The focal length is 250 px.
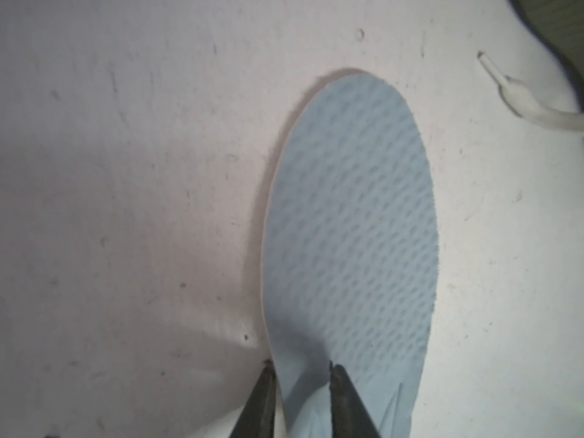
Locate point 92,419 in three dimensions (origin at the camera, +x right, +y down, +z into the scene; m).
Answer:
(-0.064, 0.060, 0.074)

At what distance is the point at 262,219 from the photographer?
88 mm

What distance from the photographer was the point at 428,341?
0.433ft

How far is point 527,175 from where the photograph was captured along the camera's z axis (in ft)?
0.503

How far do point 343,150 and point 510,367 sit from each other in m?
0.201

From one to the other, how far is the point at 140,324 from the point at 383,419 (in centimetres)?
12.4

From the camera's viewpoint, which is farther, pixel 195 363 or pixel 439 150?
pixel 439 150

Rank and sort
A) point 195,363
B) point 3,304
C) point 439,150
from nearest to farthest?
1. point 3,304
2. point 195,363
3. point 439,150

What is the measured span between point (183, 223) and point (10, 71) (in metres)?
0.052

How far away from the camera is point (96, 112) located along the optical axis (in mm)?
66

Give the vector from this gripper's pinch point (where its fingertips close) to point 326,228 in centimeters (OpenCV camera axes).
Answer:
(1.6, -5.1, 0.4)

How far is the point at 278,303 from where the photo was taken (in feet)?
0.300

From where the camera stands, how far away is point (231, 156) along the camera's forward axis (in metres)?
0.081

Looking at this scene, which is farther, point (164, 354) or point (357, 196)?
point (357, 196)

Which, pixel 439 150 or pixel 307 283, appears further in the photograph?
pixel 439 150

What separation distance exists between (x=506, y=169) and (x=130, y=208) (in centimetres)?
18.5

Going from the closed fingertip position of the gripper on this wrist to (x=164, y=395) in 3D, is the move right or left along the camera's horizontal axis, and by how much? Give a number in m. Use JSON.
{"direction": "left", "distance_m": 0.042}

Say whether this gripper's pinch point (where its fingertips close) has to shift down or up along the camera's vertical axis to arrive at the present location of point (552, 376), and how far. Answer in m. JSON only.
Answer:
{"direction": "down", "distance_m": 0.069}

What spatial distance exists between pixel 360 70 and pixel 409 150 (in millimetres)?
37

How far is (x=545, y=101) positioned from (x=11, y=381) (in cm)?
26.2

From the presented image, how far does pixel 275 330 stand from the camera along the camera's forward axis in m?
0.092

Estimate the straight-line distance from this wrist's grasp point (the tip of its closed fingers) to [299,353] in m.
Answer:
0.009

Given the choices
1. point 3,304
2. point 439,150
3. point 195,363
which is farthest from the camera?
point 439,150

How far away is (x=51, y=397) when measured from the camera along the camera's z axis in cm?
6.8

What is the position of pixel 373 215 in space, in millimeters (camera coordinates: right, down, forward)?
(34, -1, 105)

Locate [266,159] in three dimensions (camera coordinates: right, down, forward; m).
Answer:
(-0.009, -0.019, 0.086)

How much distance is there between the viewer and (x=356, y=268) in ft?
0.345
